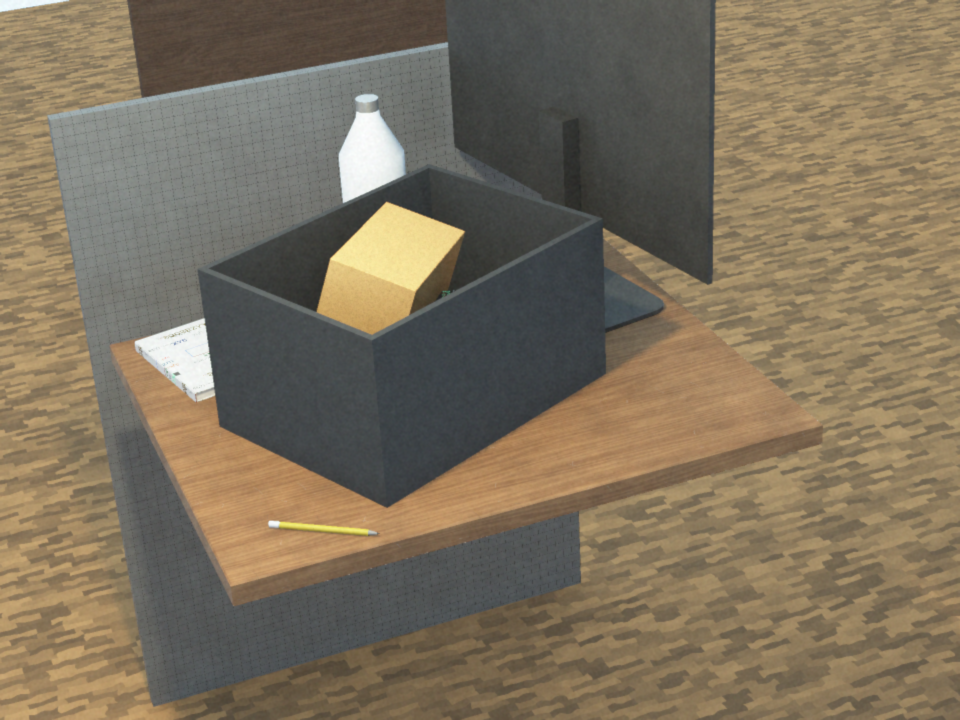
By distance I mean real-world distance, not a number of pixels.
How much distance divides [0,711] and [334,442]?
1143mm

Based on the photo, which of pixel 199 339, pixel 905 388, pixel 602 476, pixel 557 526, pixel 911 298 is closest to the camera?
pixel 602 476

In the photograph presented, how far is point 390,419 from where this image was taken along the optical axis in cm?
204.3

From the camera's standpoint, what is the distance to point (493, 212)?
2350mm

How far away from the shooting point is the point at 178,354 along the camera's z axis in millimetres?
2415

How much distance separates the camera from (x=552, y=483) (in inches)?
83.18

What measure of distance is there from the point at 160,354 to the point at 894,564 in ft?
4.691

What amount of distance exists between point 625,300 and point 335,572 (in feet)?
2.237

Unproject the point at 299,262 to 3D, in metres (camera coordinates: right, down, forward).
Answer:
(-0.228, -0.123, 2.275)

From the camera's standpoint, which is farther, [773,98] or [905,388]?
[773,98]

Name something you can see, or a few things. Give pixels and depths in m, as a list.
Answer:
- pen [321,528]: 2.044 m
- box [389,269]: 2.112 m

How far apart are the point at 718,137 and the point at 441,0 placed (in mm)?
877

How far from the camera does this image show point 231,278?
2.136 metres

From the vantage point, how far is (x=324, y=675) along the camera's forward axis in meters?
2.983

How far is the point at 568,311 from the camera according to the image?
87.99 inches

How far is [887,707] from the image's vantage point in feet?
9.316

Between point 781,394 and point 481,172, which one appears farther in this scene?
point 481,172

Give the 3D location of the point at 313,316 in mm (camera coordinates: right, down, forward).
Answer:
(-188, -49, 2038)
